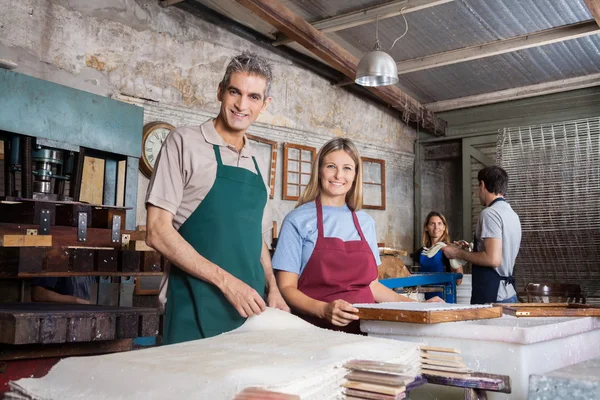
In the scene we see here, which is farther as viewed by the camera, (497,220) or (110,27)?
(110,27)

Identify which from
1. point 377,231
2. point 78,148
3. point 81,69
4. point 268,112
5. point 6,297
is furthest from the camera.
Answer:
point 377,231

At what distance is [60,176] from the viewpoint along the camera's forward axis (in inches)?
146

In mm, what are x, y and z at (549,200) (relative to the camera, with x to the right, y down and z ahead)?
(3246, 7, 7695)

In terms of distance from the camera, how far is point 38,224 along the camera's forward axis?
3.08 m

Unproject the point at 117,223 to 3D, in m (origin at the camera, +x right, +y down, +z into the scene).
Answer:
(-1.08, 0.14, 3.51)

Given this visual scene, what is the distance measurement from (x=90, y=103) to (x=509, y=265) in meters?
3.16

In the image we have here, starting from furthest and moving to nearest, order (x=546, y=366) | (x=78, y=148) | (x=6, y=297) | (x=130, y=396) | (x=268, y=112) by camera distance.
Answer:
(x=268, y=112)
(x=78, y=148)
(x=6, y=297)
(x=546, y=366)
(x=130, y=396)

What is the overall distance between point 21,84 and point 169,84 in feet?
11.5

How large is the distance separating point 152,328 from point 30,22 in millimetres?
5154

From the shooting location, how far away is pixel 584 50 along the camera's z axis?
8.24 m

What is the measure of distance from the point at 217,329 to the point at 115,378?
1.14 meters

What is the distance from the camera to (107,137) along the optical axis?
13.7ft

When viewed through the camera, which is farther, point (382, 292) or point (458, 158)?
point (458, 158)

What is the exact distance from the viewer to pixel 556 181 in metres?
7.65

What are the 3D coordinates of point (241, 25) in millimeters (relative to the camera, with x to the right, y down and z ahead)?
(-793, -2364, 8016)

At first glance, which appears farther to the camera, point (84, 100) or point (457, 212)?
point (457, 212)

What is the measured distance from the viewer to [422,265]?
22.7 ft

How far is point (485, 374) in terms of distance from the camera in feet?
3.59

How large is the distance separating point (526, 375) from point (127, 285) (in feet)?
16.1

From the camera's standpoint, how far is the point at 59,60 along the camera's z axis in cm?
613

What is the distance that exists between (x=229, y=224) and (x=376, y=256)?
0.75 meters

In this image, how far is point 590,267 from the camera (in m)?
7.80
